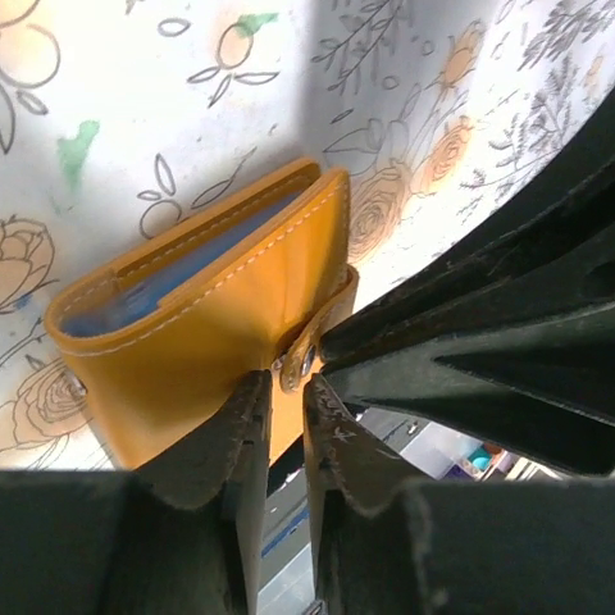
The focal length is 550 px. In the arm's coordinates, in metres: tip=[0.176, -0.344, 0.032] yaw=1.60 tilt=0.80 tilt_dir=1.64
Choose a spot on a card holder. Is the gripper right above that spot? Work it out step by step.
Card holder: pixel (212, 306)
Where the gripper would land: (276, 376)
Offset right in the picture ≈ -0.016 m
Offset up in the picture ≈ 0.039 m
Picture right, in the arm's axes = (cos(yaw), sin(yaw)) = (cos(1.60), sin(1.60)) = (-0.029, 1.000)
Picture up, in the arm's axes = (-sin(yaw), cos(yaw)) = (-1.000, -0.029)
Move = offset right × picture right + offset up × picture up = -0.016 × (-0.029, 1.000) + 0.039 × (-1.000, -0.029) = (-0.039, -0.017) m
Goal = tip + move = (0.176, -0.344) + (-0.039, -0.017) = (0.137, -0.361) m
Length of the move = √((-0.039)² + (-0.017)²) = 0.043 m
Lined up (within 0.02 m)? 0.043 ≥ 0.02, so no
